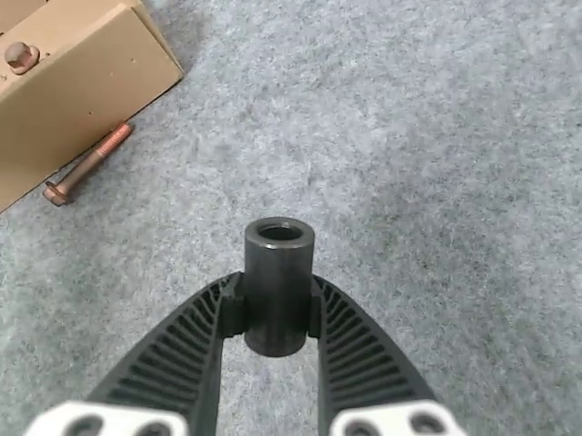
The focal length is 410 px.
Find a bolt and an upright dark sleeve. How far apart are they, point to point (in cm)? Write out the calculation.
Bolt: pixel (86, 163), depth: about 28.7 cm
Upright dark sleeve: pixel (277, 282), depth: about 11.5 cm
Gap across the image: about 15.3 cm
Depth gap = 28.7 - 11.5 = 17.2 cm
Distance = sqrt(gap across the image^2 + depth gap^2) = sqrt(15.3^2 + 17.2^2) = 23.0 cm
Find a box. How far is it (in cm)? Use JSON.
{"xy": [64, 46], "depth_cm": 24.4}
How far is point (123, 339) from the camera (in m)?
0.245
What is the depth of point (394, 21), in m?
0.274
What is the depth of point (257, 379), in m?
0.218
